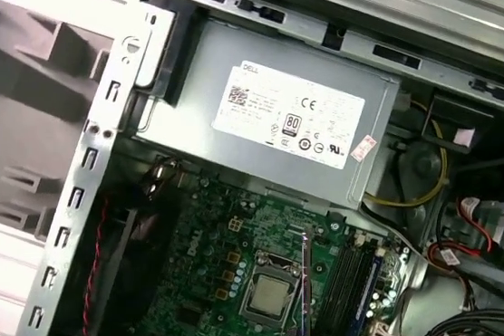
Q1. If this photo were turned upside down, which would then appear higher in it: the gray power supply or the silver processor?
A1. The silver processor.

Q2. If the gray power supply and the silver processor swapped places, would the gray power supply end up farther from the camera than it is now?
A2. Yes.

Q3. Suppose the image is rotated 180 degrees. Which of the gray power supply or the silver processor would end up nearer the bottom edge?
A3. The gray power supply.

